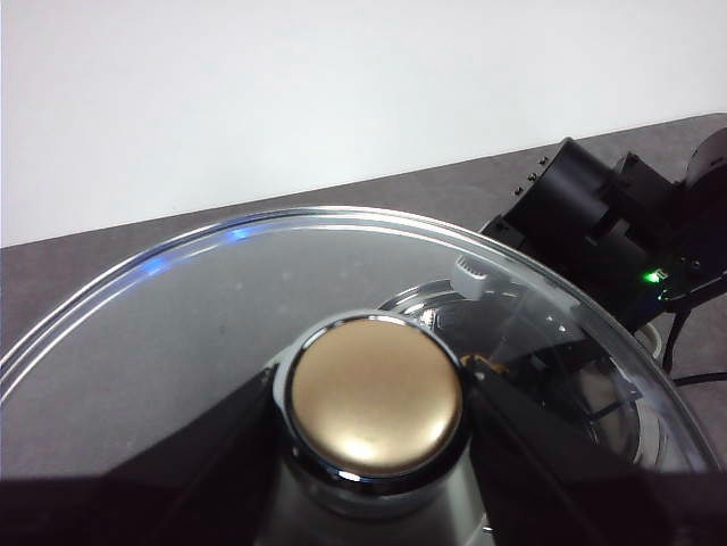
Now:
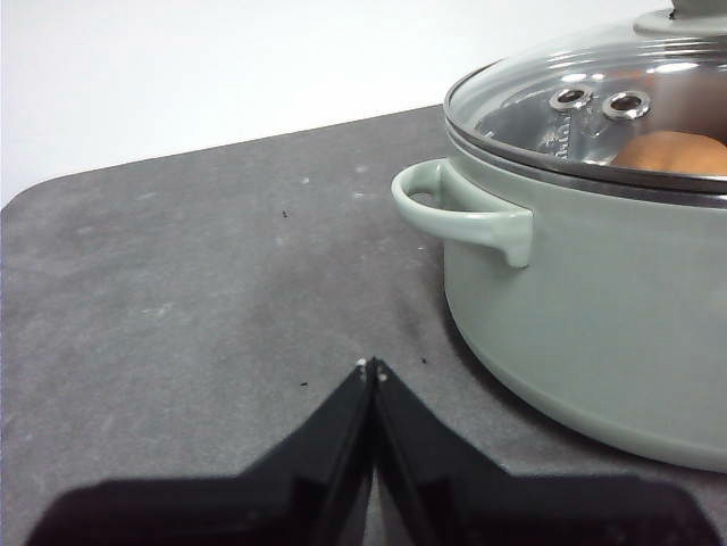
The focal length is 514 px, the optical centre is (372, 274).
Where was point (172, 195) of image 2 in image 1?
hidden
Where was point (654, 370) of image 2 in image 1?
out of view
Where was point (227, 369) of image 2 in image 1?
hidden
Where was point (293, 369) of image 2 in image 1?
hidden
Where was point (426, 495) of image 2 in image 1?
on the gripper
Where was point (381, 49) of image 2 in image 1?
[307, 151]
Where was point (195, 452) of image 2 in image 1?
out of view
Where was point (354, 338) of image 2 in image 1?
hidden
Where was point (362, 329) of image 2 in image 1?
hidden
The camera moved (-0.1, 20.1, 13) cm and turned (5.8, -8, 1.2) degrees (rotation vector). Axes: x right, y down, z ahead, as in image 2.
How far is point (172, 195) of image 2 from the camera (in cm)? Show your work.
In image 1: hidden, so can't triangulate
Depth ≈ 59.7 cm
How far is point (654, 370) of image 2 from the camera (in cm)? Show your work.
In image 1: out of view, so can't triangulate
Depth ≈ 18.9 cm
